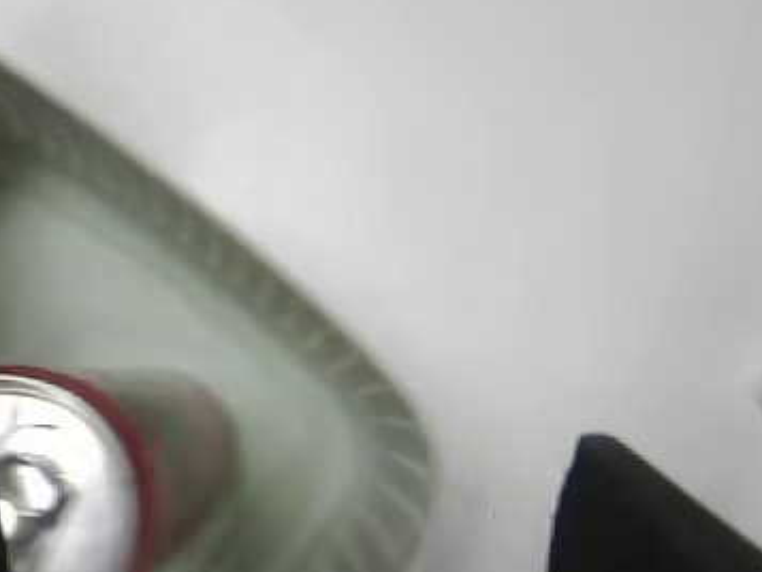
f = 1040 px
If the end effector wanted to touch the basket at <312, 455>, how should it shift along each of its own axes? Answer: right by 0.5 inches, down by 5.2 inches and forward by 8.9 inches
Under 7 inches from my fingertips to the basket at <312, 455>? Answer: no
